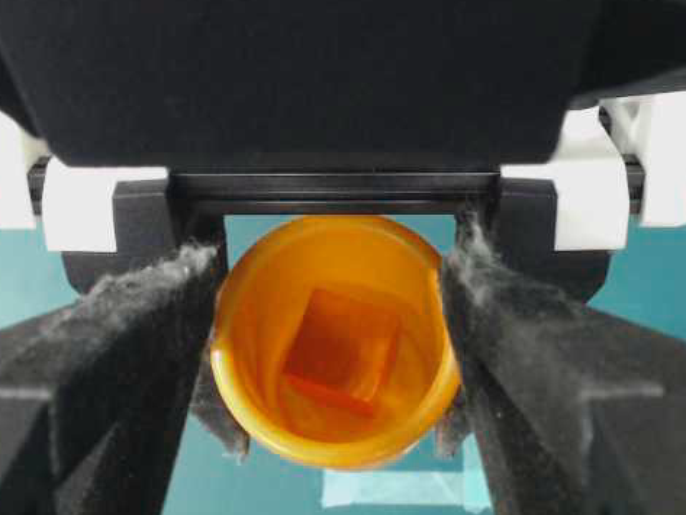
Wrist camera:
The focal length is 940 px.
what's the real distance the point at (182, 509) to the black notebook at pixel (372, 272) I don't see the black notebook anywhere in the frame.
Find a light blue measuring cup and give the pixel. I don't see any light blue measuring cup in this image.
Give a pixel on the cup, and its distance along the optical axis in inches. (331, 340), 6.7 inches
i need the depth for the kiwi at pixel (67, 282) This image doesn't seem to have a kiwi in it.
